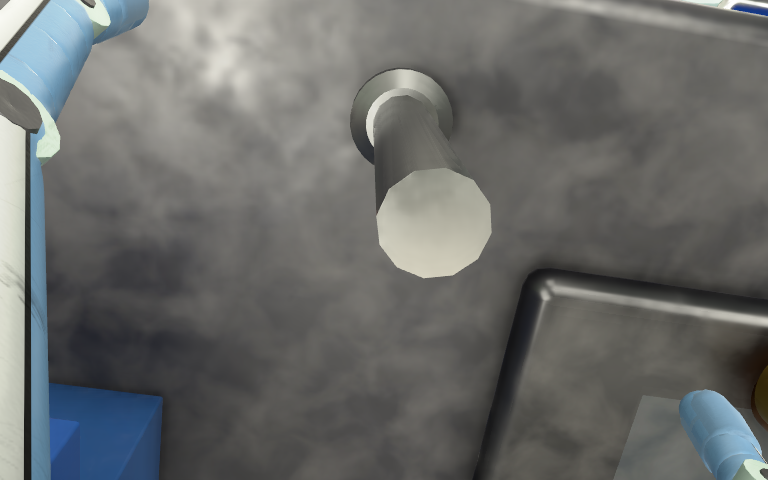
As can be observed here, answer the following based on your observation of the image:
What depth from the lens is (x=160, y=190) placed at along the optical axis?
409 mm

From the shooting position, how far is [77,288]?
431mm

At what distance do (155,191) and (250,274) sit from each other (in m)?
0.08

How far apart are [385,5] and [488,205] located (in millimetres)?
230

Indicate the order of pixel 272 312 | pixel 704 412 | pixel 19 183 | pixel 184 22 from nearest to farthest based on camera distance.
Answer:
1. pixel 19 183
2. pixel 704 412
3. pixel 184 22
4. pixel 272 312

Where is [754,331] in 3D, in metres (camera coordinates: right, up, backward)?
(0.249, -0.061, -0.415)

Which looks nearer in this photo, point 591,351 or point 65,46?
point 65,46

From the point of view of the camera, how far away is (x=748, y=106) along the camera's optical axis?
0.40 m

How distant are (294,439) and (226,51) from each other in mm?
288

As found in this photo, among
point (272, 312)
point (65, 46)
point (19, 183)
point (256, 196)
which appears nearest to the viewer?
point (19, 183)

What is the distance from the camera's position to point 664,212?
0.42 m

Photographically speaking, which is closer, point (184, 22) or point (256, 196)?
point (184, 22)

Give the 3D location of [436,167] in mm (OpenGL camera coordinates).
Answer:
(16, 22, -185)

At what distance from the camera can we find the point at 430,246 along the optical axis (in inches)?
7.55

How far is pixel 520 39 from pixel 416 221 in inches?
9.40

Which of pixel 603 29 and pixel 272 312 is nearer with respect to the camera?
pixel 603 29

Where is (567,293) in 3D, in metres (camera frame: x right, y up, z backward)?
(0.120, -0.035, -0.404)

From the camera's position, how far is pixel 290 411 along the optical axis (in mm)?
468

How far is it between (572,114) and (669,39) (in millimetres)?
73

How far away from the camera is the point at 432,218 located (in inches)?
7.44

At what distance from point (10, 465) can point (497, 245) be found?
1.305 ft

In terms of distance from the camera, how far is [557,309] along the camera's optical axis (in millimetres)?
406

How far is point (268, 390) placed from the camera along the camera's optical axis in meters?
0.46
